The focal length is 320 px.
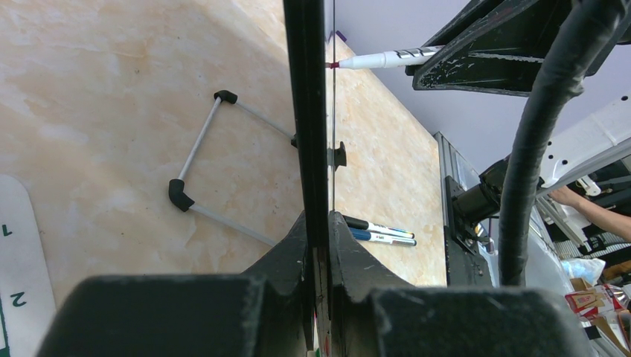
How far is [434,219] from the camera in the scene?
53.9cm

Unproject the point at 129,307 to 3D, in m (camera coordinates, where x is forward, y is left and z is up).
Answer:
(0.032, 0.019, -0.013)

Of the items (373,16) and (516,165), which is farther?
(373,16)

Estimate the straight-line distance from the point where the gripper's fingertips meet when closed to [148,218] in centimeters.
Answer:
13.1

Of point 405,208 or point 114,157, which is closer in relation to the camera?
point 114,157

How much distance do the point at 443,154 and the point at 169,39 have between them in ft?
2.148

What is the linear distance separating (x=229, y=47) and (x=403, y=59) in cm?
26.1

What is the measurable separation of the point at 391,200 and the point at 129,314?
46.2cm

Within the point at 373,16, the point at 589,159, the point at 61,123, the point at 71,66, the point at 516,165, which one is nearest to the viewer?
the point at 516,165

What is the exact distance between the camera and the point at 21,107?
19.6 centimetres

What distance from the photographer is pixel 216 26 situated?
1.301ft

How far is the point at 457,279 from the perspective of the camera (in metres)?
0.475

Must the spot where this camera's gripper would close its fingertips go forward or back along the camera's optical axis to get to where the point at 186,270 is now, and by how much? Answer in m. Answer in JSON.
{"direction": "forward", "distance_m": 0.062}

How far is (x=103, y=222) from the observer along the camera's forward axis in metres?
0.193

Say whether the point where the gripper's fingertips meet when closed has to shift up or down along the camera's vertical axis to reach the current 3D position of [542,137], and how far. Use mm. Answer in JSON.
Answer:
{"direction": "up", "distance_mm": 29}

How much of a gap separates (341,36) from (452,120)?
0.360 meters

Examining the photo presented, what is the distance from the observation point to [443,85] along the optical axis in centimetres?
22.0

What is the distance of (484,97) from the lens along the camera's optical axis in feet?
2.610

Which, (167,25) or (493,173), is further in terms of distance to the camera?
(493,173)

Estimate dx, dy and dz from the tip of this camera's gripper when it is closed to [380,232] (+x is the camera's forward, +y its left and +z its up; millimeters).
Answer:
(242, -72, -46)

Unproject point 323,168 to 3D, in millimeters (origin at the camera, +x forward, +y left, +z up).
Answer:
(74, -1, 2)

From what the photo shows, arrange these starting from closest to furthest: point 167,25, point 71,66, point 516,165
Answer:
1. point 516,165
2. point 71,66
3. point 167,25

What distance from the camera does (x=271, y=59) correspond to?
0.450 m

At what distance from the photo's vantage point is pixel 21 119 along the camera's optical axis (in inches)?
7.58

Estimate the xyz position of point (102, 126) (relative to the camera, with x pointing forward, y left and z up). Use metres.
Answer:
(0.225, 0.155, 0.037)

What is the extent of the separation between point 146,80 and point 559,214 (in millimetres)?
1627

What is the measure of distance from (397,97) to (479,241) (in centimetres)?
42.8
